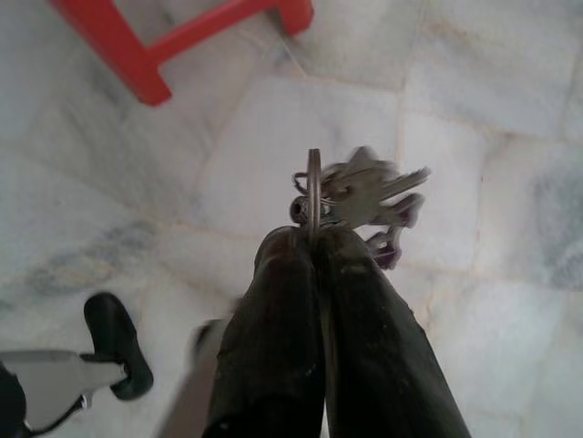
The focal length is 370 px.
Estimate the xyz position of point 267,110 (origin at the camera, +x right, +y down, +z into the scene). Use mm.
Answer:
(-44, -187, 658)

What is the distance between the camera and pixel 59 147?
2.192 ft

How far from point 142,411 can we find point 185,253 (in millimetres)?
293

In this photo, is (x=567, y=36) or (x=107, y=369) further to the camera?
(x=567, y=36)

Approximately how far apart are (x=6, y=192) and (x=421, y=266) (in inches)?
30.05

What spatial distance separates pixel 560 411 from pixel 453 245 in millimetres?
342

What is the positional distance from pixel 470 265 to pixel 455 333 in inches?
4.82

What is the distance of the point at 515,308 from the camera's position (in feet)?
2.095

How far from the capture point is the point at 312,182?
9.5cm

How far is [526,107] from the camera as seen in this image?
2.133ft

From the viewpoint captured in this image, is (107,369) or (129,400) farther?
(129,400)

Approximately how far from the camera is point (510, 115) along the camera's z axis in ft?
2.132

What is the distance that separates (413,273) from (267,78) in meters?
0.433

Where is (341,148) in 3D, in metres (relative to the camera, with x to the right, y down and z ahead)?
(0.088, -0.119, 0.653)

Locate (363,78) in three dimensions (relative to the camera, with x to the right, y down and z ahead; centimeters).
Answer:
(12.9, -24.6, 65.6)

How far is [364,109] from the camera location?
0.654 m

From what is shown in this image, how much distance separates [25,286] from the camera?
2.178ft

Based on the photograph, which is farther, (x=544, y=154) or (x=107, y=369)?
(x=544, y=154)

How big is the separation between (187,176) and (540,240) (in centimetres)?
63.5

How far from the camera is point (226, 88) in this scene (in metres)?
0.660

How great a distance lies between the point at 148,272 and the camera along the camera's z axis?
65.5 cm
